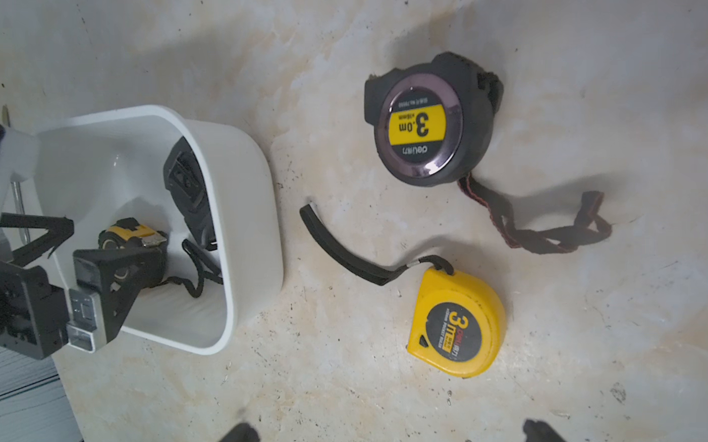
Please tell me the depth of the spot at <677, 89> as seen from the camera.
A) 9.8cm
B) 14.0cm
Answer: B
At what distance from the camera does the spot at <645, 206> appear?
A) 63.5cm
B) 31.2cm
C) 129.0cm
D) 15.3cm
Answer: D
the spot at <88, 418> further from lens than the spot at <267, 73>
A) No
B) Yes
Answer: B
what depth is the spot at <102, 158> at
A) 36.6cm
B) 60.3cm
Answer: A
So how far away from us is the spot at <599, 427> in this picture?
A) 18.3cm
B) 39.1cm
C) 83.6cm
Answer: A
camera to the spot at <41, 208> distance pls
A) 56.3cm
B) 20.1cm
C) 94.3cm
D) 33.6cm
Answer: D
